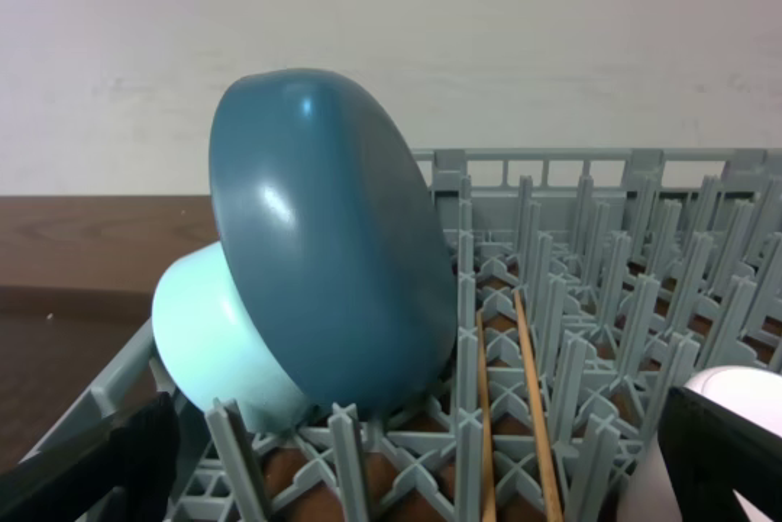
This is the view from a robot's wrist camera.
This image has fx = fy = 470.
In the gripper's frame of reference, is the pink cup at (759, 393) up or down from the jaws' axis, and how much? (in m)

down: 0.049 meters

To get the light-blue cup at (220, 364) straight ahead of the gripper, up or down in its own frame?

down

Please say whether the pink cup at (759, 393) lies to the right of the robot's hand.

yes

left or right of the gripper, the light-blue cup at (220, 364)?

left

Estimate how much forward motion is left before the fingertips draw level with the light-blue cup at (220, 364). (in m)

0.110 meters

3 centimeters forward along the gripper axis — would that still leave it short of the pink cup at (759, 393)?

yes

